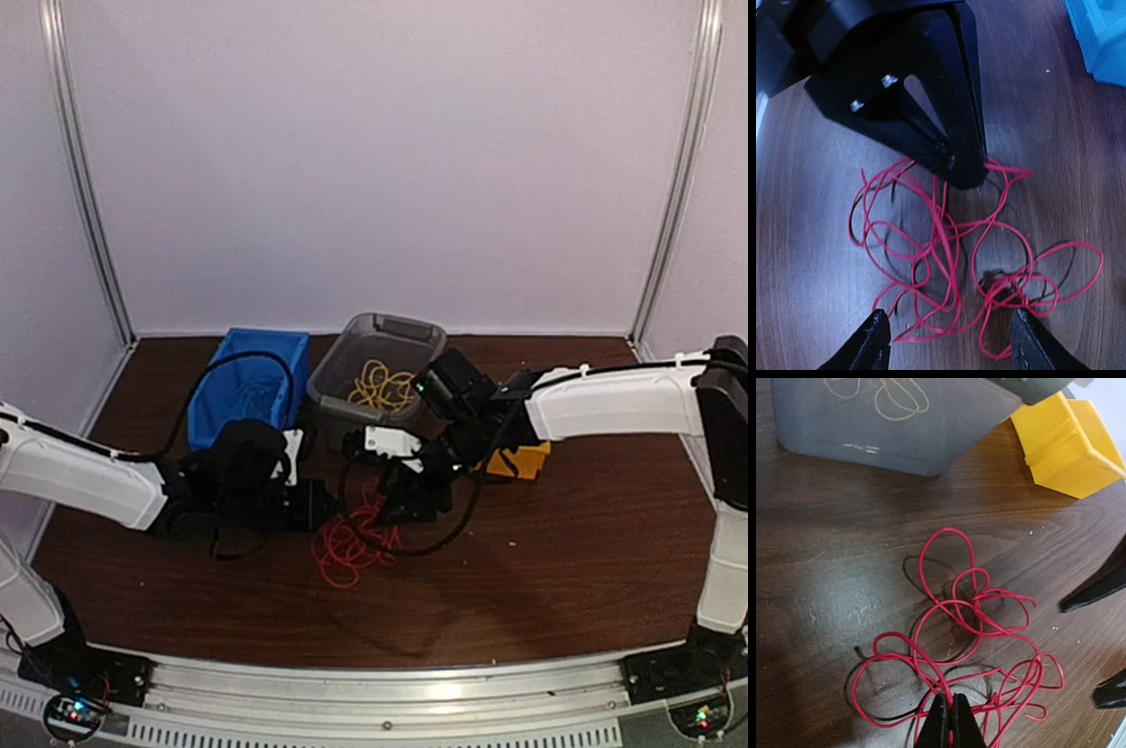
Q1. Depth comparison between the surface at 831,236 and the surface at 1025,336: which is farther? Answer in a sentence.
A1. The surface at 831,236 is the farther one.

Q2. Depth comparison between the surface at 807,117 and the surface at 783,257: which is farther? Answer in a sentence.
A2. The surface at 807,117 is the farther one.

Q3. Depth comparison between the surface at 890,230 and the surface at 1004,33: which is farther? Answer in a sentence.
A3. The surface at 1004,33 is the farther one.

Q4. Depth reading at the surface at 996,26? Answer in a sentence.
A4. The surface at 996,26 sits about 9.1 in away.

